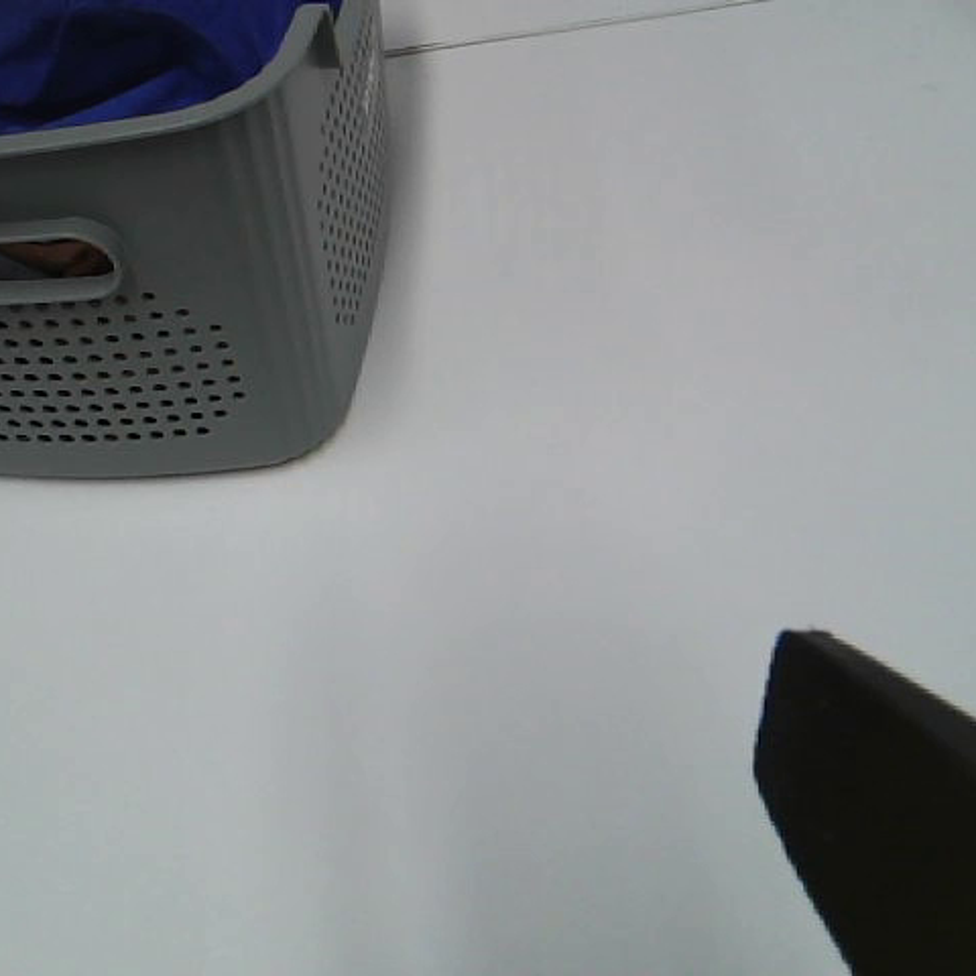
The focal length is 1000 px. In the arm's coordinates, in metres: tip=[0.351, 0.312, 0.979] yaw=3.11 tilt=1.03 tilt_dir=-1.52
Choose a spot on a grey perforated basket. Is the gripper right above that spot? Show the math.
Grey perforated basket: at (208, 356)
Spot straight below the gripper: below the picture
Gap right in the picture ≈ -0.080 m
Gap up in the picture ≈ 0.226 m
Picture right, in the arm's axes = (cos(yaw), sin(yaw)) = (cos(3.11), sin(3.11)) = (-1.000, 0.032)
Picture up, in the arm's axes = (-sin(yaw), cos(yaw)) = (-0.032, -1.000)
Move = gap right × picture right + gap up × picture up = -0.080 × (-1.000, 0.032) + 0.226 × (-0.032, -1.000) = (0.073, -0.229) m
New position = tip + move = (0.351, 0.312) + (0.073, -0.229) = (0.424, 0.083) m
Length of the move = √(0.073² + (-0.229)²) = 0.240 m
Lined up (within 0.02 m)? 0.240 ≥ 0.02, so no
